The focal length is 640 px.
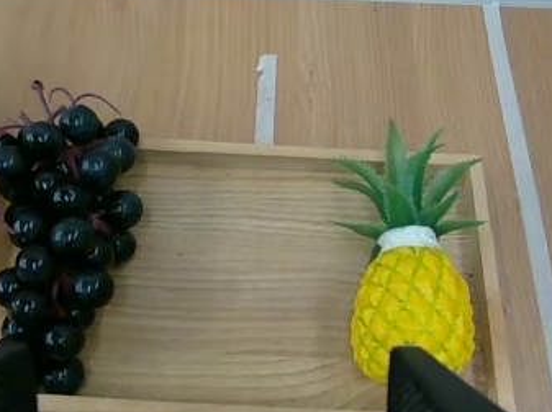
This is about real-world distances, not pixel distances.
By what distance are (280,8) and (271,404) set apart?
28.8 centimetres

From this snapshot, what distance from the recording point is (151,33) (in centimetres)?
45.5

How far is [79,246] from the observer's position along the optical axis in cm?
30.6

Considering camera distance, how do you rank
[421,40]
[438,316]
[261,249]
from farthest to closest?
1. [421,40]
2. [261,249]
3. [438,316]

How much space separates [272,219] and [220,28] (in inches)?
6.52

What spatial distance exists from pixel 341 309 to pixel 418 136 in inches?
5.33

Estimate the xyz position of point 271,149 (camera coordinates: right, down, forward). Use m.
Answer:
(-0.003, -0.034, 0.379)

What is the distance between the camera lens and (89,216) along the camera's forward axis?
0.331 m

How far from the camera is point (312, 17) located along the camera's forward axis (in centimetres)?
46.4

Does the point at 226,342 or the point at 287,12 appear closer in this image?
the point at 226,342

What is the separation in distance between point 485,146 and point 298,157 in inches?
5.02

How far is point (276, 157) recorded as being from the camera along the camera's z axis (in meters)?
0.379

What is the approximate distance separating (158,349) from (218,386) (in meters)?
0.038

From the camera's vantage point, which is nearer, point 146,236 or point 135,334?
point 135,334

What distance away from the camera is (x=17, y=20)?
18.06 inches

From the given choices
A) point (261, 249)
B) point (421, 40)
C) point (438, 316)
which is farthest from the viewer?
point (421, 40)

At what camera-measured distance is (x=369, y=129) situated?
41.7 cm

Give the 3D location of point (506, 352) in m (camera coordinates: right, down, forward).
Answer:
(0.117, 0.074, 0.319)

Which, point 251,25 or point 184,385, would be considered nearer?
point 184,385

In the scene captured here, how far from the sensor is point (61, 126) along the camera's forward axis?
342mm

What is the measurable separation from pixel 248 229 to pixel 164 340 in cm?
7.9

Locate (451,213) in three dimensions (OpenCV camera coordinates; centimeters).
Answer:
(10.1, 0.4, 36.4)

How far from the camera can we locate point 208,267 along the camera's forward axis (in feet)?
1.175
